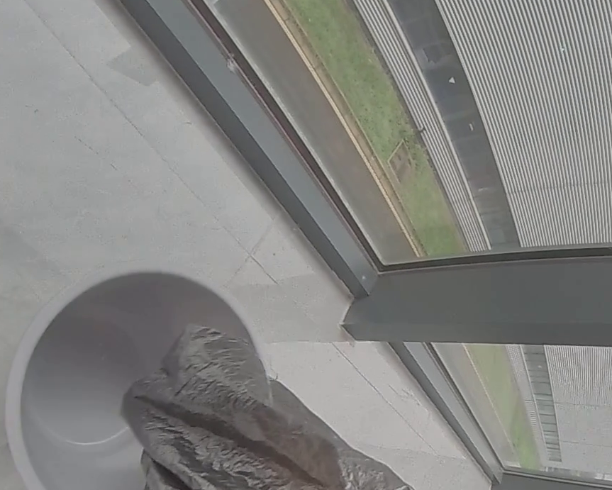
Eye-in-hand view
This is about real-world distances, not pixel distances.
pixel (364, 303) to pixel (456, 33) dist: 53.3 cm.
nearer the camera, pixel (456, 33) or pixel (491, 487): Pixel (456, 33).
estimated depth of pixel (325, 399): 71.5 cm.
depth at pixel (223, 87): 60.4 cm.
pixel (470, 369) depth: 95.8 cm.
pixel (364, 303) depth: 78.2 cm.
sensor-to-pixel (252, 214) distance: 66.6 cm.
